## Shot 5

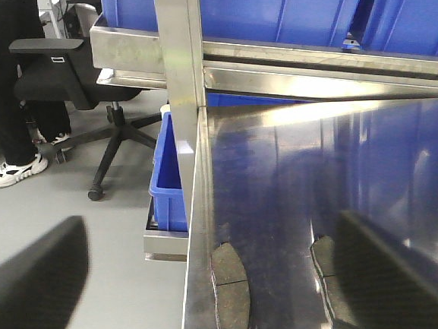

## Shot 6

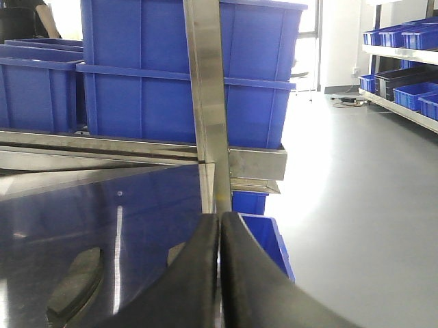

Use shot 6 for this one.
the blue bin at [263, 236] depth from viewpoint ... 4.3 ft
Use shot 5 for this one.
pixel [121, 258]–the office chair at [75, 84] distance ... 2.1 ft
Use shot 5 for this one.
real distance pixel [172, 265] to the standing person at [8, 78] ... 3.2 ft
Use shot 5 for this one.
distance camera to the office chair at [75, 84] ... 4.3 ft
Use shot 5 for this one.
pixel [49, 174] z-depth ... 5.7 ft
